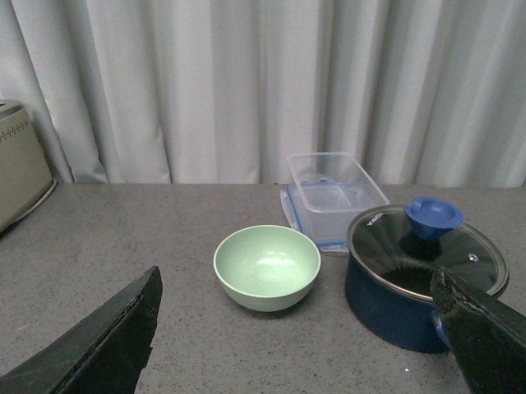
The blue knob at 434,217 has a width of 0.046 m.
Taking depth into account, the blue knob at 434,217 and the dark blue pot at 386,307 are 0.104 m apart.
